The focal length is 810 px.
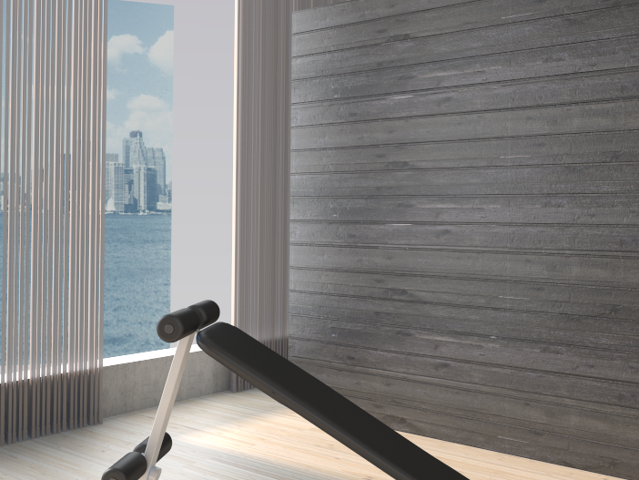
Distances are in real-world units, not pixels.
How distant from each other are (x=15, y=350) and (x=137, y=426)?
2.37 ft

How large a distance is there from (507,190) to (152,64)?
3113cm

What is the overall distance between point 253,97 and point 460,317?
6.29 feet

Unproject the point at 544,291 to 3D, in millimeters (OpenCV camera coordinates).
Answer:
(959, 216, 3499)

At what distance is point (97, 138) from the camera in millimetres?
3929

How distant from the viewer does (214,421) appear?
408 cm

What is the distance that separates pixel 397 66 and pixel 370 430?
2069 millimetres

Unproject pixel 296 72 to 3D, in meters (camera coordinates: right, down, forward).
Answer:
(-0.13, -0.90, 4.33)

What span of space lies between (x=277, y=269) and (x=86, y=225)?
4.73 ft

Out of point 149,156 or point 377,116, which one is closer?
point 377,116

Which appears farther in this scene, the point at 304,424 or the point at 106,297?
the point at 106,297

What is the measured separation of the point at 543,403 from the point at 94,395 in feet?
6.95

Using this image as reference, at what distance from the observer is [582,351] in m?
3.41

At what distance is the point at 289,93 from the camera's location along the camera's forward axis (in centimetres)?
506

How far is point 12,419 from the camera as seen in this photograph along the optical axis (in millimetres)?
3657

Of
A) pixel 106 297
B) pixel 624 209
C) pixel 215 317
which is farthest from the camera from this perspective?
pixel 106 297

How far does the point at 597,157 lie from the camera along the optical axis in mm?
3349

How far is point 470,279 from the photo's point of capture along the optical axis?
372 cm

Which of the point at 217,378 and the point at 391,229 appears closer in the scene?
the point at 391,229

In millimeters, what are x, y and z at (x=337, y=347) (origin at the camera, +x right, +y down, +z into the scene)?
(90, 551, 4186)

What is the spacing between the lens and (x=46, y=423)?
3746 mm

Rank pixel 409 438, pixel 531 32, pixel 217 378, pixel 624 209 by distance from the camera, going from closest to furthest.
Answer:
pixel 624 209 < pixel 531 32 < pixel 409 438 < pixel 217 378

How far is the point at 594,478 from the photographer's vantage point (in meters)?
3.31
